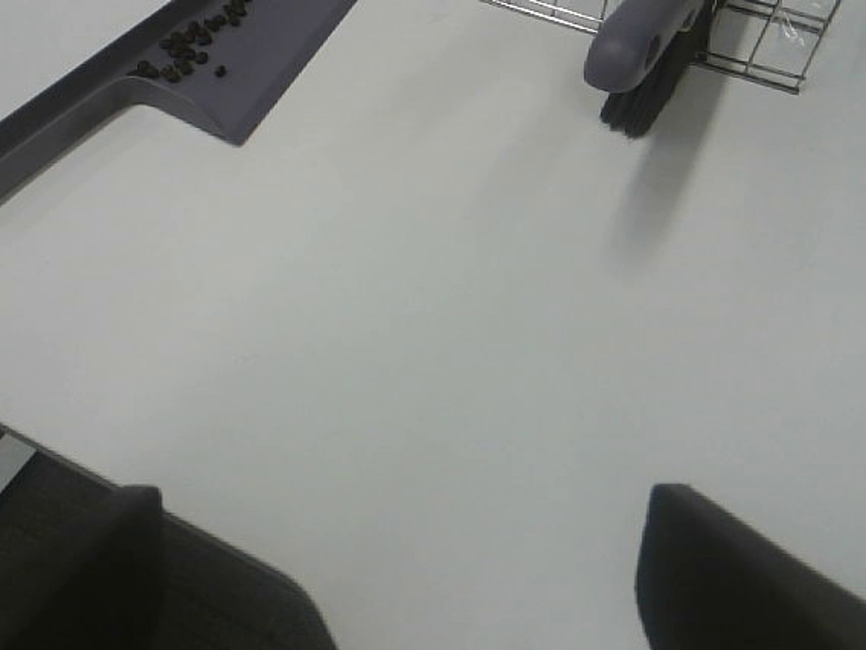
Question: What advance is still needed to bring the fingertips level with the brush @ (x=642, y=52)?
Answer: 273 mm

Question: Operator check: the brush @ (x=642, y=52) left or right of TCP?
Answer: right

